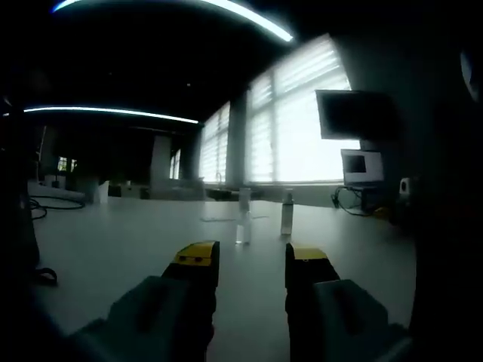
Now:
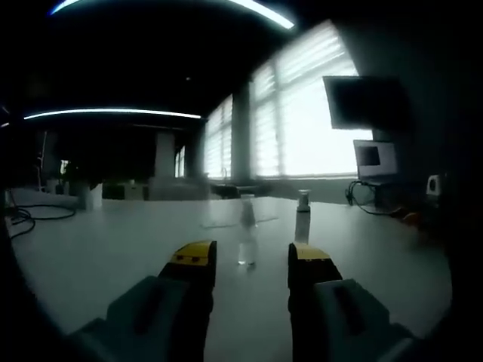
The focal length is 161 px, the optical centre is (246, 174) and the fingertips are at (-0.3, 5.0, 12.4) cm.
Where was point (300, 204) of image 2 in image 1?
[286, 199]
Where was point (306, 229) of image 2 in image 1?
[289, 219]
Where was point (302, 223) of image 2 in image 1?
[286, 214]
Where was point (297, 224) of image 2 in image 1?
[282, 216]
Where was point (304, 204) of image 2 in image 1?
[289, 199]
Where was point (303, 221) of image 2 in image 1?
[287, 212]
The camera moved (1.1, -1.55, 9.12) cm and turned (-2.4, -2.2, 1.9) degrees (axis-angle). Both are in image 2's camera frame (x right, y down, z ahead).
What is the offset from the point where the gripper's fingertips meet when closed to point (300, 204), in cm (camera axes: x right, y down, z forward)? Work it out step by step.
Same point in image 1: (286, 199)
Lens distortion: small
Without the rotation = (286, 199) rotated by (2.4, 2.2, -1.9) degrees = (293, 191)
Disparity in y = 191 - 204 = -13 px
Pixels from centre = 191 - 174 = 17 px
Depth = (focal length × move down - pixels from centre × move ahead) / disparity = (161 × (-1.55) - 17 × 9.12) / (-13) = (-249.55 - 155.04) / (-13) = -404.59 / (-13) = 31.1 cm
Right of the camera ≈ 11.2 cm
Down from the camera ≈ 6.0 cm
Offset = (right, down, depth) - fingertips = (11.2, 6.0, 31.1) - (-0.3, 5.0, 12.4) = (11.5, 1.0, 18.7) cm
Between the fingers? no
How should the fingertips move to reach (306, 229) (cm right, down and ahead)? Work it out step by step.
Same point in image 1: (289, 219)
Lens distortion: too large to triangulate
Depth by eye ≈ 29.9 cm
Right of the camera ≈ 12.2 cm
Down from the camera ≈ 11.3 cm
Offset = (right, down, depth) - fingertips = (12.2, 11.3, 29.9) - (-0.3, 5.0, 12.4) = (12.5, 6.3, 17.5) cm
Between the fingers? no
